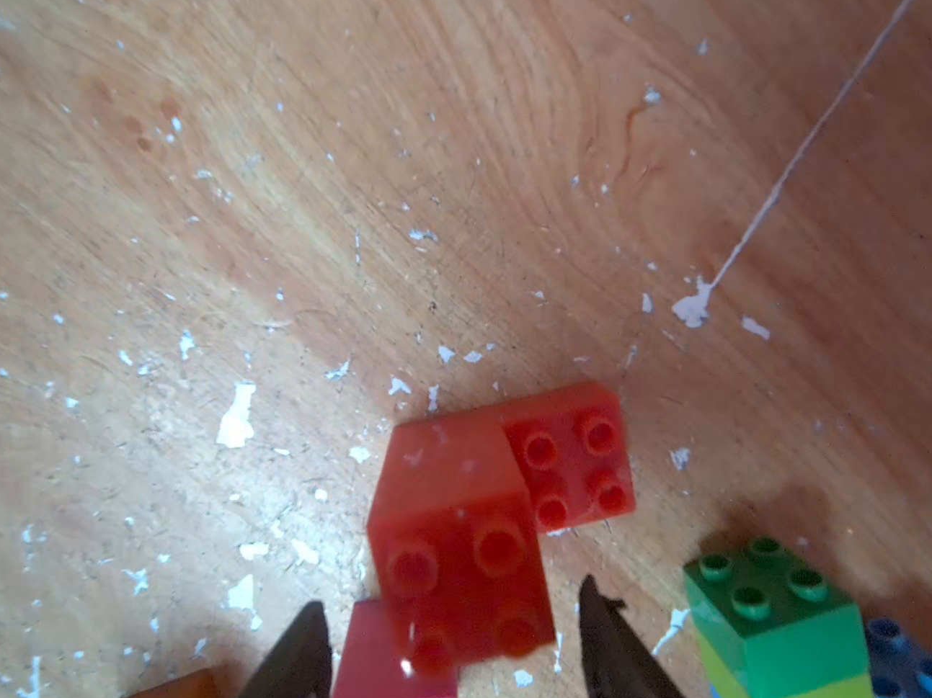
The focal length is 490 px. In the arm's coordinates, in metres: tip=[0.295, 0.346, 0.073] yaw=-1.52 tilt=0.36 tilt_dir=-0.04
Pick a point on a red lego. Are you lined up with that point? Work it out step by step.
Red lego: pixel (453, 533)
Spot straight below the gripper: (460, 629)
Offset right in the image ≈ -0.002 m
Offset up in the image ≈ 0.020 m
Image right, in the arm's axes = (cos(yaw), sin(yaw)) = (cos(-1.52), sin(-1.52)) = (0.051, -0.999)
Image up, in the arm's axes = (-sin(yaw), cos(yaw)) = (0.999, 0.051)
Move = offset right * image right + offset up * image up = -0.002 * (0.051, -0.999) + 0.020 * (0.999, 0.051) = (0.020, 0.003) m
New position = tip + move = (0.295, 0.346) + (0.020, 0.003) = (0.315, 0.349) m
Length of the move = sqrt(0.020^2 + 0.003^2) = 0.02022 m
Lined up (within 0.02 m)? 0.02022 >= 0.02, so no
